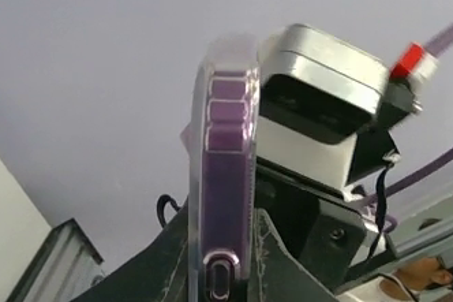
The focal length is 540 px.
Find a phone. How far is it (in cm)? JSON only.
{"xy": [227, 81], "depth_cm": 9.8}
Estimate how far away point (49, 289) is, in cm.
73.9
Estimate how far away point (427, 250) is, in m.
0.867
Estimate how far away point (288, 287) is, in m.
0.089
